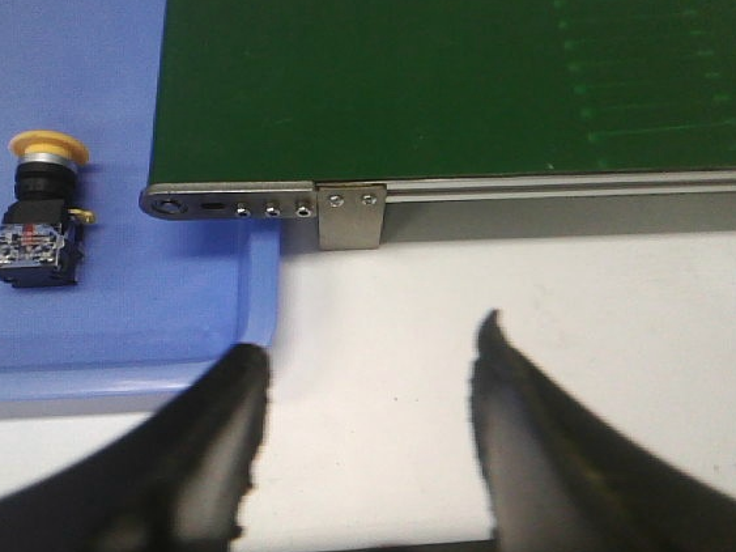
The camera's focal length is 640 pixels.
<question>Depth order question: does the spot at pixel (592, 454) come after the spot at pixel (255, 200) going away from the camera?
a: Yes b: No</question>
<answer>b</answer>
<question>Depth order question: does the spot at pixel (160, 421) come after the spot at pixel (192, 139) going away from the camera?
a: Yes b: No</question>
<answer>b</answer>
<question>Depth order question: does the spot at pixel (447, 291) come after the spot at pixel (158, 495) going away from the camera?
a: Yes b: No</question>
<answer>a</answer>
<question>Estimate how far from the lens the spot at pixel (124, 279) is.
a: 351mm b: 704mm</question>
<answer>a</answer>
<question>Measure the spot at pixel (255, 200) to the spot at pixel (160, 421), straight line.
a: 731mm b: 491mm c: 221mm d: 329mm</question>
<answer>c</answer>
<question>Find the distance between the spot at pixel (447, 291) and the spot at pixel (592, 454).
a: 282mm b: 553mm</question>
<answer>a</answer>
